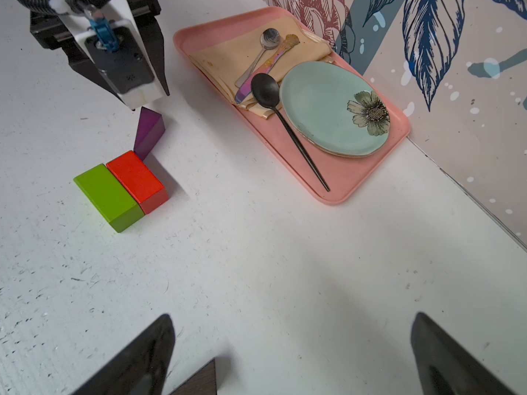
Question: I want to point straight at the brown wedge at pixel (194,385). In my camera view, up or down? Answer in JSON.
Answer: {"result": "down"}

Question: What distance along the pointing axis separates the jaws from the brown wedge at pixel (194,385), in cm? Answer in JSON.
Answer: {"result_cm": 4.9}

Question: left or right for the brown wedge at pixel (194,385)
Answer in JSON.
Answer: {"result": "left"}

